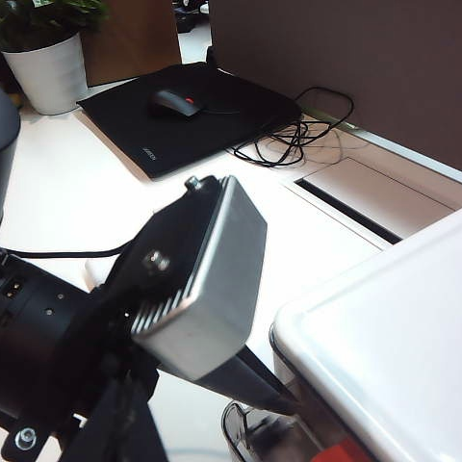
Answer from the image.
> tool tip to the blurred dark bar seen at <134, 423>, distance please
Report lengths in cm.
1.3 centimetres.
